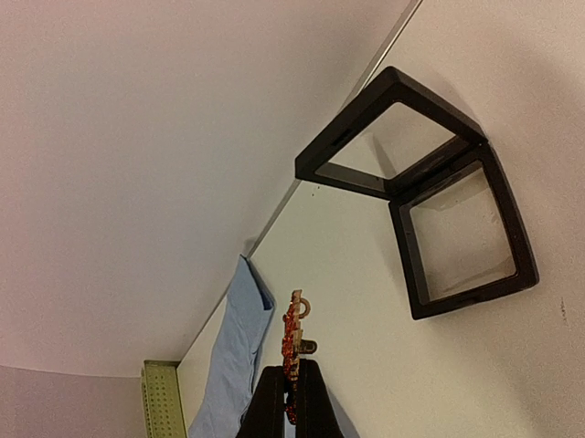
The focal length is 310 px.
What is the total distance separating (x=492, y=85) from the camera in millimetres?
130

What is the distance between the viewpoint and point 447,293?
0.466 feet

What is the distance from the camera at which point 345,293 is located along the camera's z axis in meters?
0.216

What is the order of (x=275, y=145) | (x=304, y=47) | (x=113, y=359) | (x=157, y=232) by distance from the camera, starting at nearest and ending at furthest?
1. (x=304, y=47)
2. (x=275, y=145)
3. (x=157, y=232)
4. (x=113, y=359)

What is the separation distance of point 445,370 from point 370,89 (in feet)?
0.462

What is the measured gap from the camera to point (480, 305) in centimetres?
12.8

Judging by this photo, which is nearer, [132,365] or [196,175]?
[196,175]

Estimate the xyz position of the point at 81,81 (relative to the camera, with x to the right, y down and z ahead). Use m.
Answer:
(-0.155, -0.105, 0.189)

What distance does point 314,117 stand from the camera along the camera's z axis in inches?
10.74

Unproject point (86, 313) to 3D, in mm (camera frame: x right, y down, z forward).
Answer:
(-341, 160, 446)

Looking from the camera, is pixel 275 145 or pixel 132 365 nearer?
pixel 275 145

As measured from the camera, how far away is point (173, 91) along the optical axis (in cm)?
22.1

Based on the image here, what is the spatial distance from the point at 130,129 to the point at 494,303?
279mm

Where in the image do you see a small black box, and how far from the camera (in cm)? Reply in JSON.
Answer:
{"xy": [437, 170], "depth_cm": 14.7}

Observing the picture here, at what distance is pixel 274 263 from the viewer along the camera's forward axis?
31.3 cm

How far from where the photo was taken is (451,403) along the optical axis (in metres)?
0.129

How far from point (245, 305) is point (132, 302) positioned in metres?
0.228

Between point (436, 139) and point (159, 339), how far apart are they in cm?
62.6
